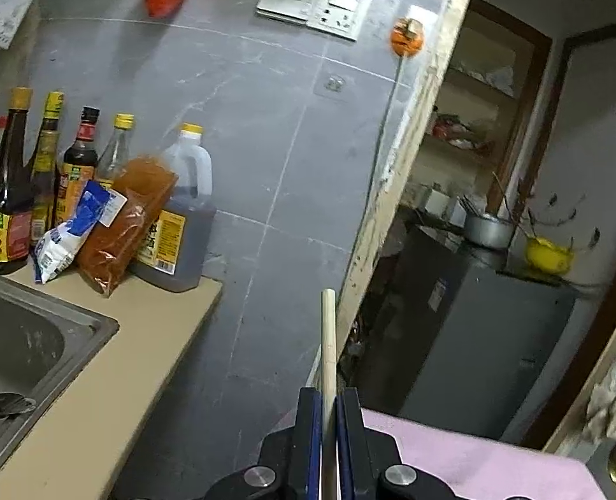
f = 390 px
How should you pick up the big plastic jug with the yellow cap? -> Grip it firmly by its handle and keep it upright, since it may be heavy with liquid.
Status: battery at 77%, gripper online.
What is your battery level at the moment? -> 77%
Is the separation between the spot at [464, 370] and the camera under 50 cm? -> nope
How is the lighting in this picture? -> Fairly dim indoor light, darker in the background
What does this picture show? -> A gripper holds a thin light-coloured stick in a kitchen, with bottles and packets on a counter by a sink and a dark fridge-like cabinet with pots on top in the background.
